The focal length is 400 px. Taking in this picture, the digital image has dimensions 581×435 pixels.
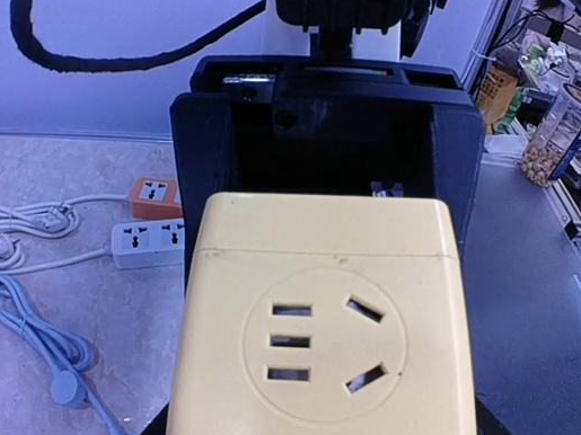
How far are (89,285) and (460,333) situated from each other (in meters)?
0.472

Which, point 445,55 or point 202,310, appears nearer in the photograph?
point 202,310

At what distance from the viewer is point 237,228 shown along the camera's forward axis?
0.086 m

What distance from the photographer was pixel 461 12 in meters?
0.551

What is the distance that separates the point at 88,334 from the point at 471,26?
0.717 metres

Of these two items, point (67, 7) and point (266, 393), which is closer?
point (266, 393)

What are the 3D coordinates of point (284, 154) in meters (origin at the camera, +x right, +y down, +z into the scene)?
(-0.002, -0.023, 0.143)

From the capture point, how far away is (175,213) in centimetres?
51.5

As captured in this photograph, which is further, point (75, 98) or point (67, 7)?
point (75, 98)

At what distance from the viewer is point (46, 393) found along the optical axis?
0.348m

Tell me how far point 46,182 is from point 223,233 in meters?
0.592

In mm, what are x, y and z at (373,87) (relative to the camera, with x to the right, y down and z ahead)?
(26, -42, 121)

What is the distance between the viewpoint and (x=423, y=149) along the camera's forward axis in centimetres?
11.9

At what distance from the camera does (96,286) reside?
44.7cm

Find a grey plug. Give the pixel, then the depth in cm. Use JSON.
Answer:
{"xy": [63, 387], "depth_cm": 32.8}

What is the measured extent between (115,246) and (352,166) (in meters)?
0.395

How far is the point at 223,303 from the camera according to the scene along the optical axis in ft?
0.251

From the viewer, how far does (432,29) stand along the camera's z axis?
1.900 feet
